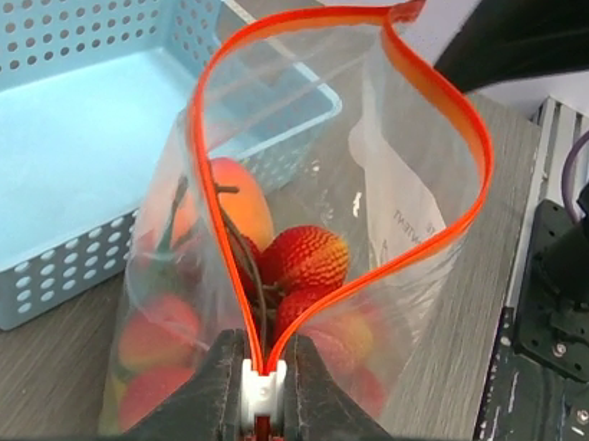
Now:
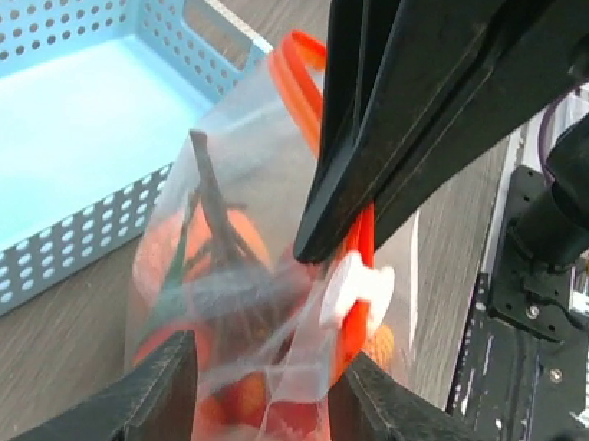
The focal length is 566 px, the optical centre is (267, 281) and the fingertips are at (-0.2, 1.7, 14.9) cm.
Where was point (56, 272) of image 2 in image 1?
[77, 284]
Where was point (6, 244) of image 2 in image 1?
[31, 253]
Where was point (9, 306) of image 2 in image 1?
[25, 317]
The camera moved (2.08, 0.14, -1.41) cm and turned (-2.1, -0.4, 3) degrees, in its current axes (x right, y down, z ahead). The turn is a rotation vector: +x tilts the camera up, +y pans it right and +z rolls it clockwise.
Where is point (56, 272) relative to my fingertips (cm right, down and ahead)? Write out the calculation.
Same point in image 1: (77, 284)
Lens distortion: small
With the camera's turn undone = (77, 284) rotated by (2.1, 0.4, -3) degrees = (81, 273)
Disparity in x = 81 − 56 = 25 px
Pixels from centre = 81 − 267 = -186 px
Depth = (focal length × move right − pixels from centre × move ahead) ÷ disparity = (566 × 2.08 − (-186) × (-1.41)) ÷ 25 = (1177.28 − 262.26) ÷ 25 = 915.02 ÷ 25 = 36.6 cm
Right of the camera = (x − centre x) × depth ÷ focal length = (56 − 267) × 36.6 ÷ 566 = -13.6 cm
Down from the camera = (y − centre y) × depth ÷ focal length = (272 − 281) × 36.6 ÷ 566 = -0.6 cm
From the fingertips = (right, down, depth) − fingertips = (-13.6, -0.6, 36.6) − (-0.2, 1.7, 14.9) = (-13.4, -2.3, 21.7) cm
Between the fingers? no
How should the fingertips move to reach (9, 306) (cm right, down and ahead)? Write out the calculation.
Same point in image 1: (25, 317)
Lens distortion: small
With the camera's turn undone = (25, 317) rotated by (2.1, 0.4, -3) degrees = (32, 309)
Disparity in x = 32 − 9 = 23 px
Pixels from centre = 32 − 267 = -235 px
Depth = (focal length × move right − pixels from centre × move ahead) ÷ disparity = (566 × 2.08 − (-235) × (-1.41)) ÷ 23 = (1177.28 − 331.35) ÷ 23 = 845.93 ÷ 23 = 36.8 cm
Right of the camera ≈ -17.0 cm
Down from the camera ≈ 1.7 cm
From the fingertips = (right, down, depth) − fingertips = (-17.0, 1.7, 36.8) − (-0.2, 1.7, 14.9) = (-16.8, 0.0, 21.9) cm
Between the fingers? no
